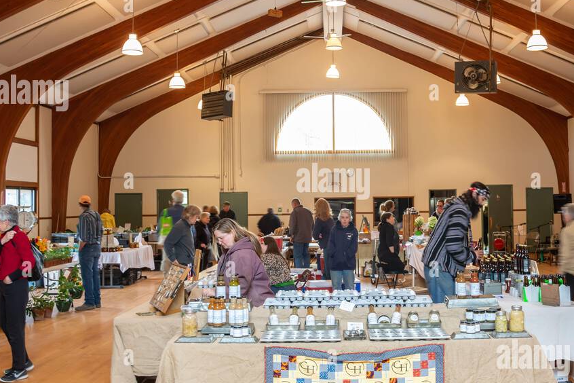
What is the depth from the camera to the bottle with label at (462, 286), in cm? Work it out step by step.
Opposite edges: (462, 272), (460, 297)
Real size across the view ≈ 17.3 cm
Apparent size = √((462 - 460)² + (297 - 272)²) = 25 px
Focal length ≈ 630 px
Distance from the camera = focal length × real size / apparent size = 630 × 17.3 / 25 = 436.0 cm
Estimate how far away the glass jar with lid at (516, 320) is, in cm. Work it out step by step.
Opposite edges: (516, 304), (516, 332)
Real size across the view ≈ 16.4 cm
Apparent size = 332 - 304 = 28 px
Distance from the camera = focal length × real size / apparent size = 630 × 16.4 / 28 = 369.0 cm
